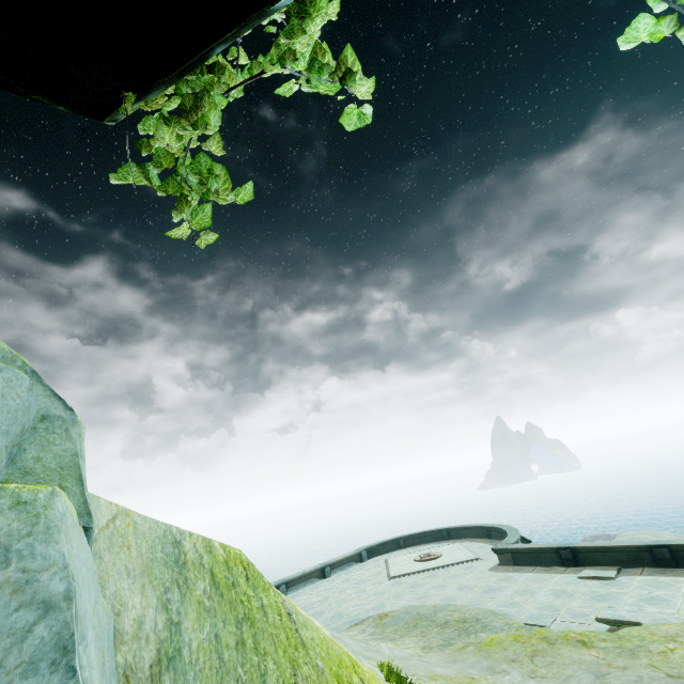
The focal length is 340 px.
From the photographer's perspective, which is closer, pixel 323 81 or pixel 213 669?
pixel 323 81

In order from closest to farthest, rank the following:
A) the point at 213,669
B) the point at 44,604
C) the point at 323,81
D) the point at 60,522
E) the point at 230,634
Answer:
the point at 323,81, the point at 44,604, the point at 60,522, the point at 213,669, the point at 230,634

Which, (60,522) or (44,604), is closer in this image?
(44,604)

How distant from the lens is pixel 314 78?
60.1 inches

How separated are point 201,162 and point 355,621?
63.5ft

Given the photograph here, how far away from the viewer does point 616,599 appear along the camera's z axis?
40.4 feet

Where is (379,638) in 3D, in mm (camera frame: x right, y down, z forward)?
(1331, 10406, 12000)

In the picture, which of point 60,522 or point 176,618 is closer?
point 60,522

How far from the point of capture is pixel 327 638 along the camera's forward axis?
5305 millimetres

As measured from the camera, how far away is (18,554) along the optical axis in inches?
65.1

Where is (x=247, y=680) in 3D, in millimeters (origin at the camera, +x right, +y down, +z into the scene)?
(-1044, 3732, 3773)

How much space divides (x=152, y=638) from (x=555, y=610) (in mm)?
14780

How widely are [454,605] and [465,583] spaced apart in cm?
455

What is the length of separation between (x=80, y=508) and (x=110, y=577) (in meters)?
1.16

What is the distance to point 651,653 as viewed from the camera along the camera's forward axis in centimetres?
809

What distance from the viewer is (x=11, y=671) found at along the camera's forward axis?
148 centimetres

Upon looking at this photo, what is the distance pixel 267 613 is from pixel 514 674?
7.90 metres

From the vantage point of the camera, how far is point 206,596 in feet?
13.6

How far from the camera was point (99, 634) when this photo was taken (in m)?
2.67

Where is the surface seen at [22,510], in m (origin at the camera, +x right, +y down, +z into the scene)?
(-1.66, 0.87, 1.78)

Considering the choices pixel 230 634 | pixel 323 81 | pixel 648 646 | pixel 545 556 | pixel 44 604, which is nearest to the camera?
pixel 323 81

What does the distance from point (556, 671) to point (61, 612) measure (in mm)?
11303

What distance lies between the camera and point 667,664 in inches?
300
